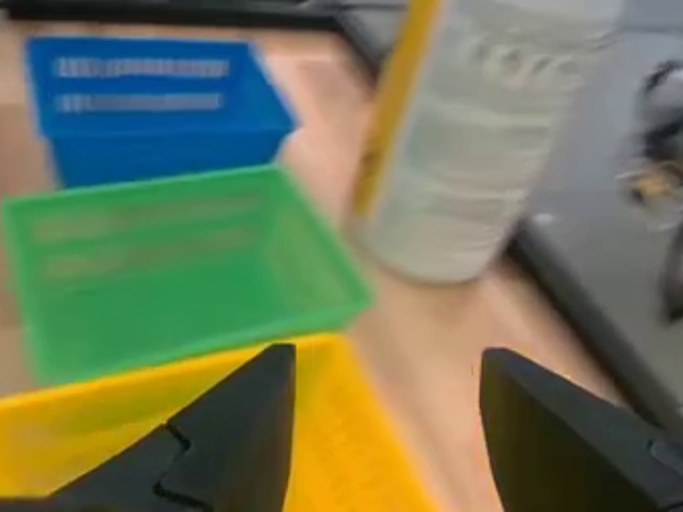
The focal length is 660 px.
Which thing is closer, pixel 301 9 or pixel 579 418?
pixel 579 418

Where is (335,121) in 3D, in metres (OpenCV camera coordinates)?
(-0.005, -0.110, 0.538)

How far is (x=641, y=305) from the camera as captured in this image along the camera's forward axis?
1.818m

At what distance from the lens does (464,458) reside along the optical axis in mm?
327

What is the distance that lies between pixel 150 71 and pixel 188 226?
156 millimetres

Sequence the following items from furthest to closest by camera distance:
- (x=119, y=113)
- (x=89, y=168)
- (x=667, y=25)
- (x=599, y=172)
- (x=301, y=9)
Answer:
(x=667, y=25) > (x=599, y=172) > (x=301, y=9) > (x=119, y=113) > (x=89, y=168)

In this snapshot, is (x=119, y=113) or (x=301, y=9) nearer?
(x=119, y=113)

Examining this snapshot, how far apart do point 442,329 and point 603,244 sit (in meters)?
1.775

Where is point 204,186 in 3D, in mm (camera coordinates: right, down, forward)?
(-75, -38, 355)

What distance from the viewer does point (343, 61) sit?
623 millimetres

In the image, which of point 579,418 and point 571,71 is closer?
point 579,418

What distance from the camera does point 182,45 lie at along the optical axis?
1.505ft

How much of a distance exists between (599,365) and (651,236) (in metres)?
1.893

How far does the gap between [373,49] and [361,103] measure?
0.075m

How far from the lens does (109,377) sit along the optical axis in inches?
9.74

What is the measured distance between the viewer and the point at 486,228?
1.282 feet

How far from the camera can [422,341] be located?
1.241ft

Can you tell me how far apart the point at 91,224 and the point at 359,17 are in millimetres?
423

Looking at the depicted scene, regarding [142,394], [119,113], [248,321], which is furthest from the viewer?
[119,113]

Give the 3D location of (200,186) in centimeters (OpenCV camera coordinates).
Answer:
(-7.7, -3.8, 35.3)

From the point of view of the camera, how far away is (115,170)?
1.327 feet

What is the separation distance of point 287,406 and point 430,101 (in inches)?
10.92

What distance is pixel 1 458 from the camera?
0.769 ft
